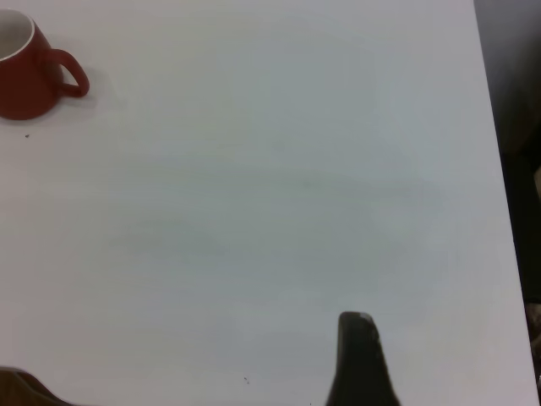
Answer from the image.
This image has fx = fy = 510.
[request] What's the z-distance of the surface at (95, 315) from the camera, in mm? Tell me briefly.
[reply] Around 475 millimeters.
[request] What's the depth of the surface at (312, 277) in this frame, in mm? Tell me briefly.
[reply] About 495 millimeters.
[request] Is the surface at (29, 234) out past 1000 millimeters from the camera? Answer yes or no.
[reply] No.
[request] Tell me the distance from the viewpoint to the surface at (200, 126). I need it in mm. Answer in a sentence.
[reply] I'd estimate 579 millimeters.
